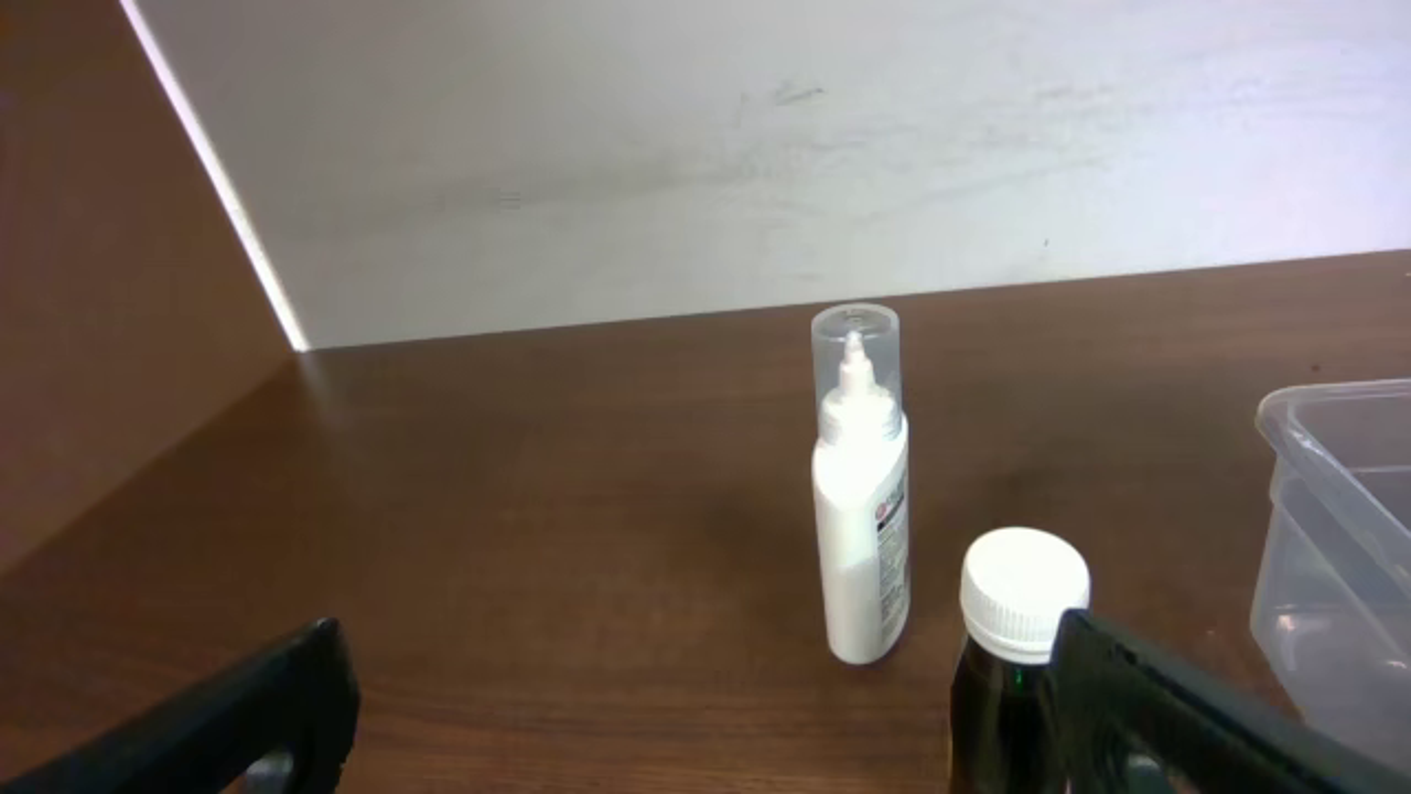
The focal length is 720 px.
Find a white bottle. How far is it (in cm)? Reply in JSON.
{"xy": [860, 451], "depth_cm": 24.5}
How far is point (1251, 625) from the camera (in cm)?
28.0
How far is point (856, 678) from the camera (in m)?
0.290
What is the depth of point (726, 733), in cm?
27.8
